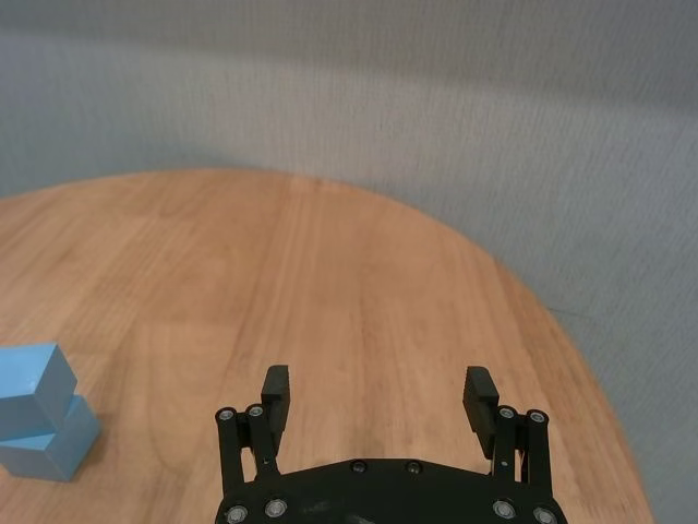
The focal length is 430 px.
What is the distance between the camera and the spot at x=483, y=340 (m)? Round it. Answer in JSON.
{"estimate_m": 0.29}
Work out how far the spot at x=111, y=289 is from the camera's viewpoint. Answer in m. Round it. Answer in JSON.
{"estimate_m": 0.33}
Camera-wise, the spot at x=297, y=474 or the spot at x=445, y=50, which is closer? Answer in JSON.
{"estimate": "spot at x=297, y=474"}
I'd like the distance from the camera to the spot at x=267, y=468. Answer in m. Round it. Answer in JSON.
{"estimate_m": 0.12}
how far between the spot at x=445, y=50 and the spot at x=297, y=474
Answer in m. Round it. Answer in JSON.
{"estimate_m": 0.37}
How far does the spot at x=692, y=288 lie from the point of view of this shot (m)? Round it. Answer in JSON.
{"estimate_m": 0.43}
